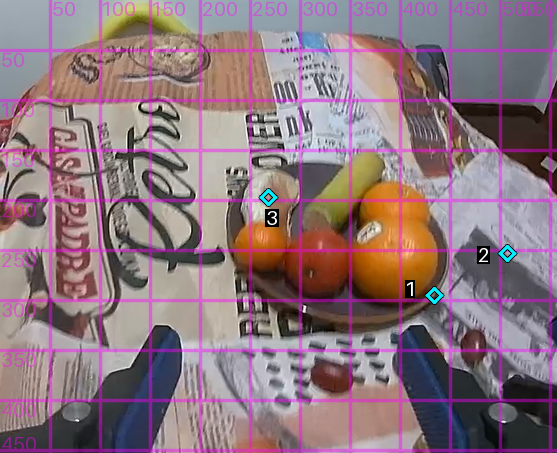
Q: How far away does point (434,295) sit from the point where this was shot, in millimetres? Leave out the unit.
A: 309
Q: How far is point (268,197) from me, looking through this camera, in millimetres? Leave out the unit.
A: 338
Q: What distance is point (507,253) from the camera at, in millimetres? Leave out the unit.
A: 355
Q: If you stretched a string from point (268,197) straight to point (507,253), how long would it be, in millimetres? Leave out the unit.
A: 245
